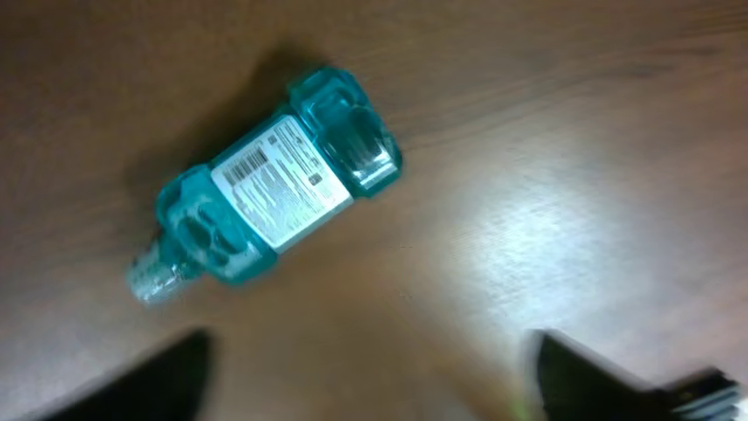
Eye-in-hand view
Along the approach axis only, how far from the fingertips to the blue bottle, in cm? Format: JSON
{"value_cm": 12.1}
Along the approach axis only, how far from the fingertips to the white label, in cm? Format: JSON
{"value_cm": 12.8}
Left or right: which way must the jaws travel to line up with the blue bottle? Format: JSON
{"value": "left"}
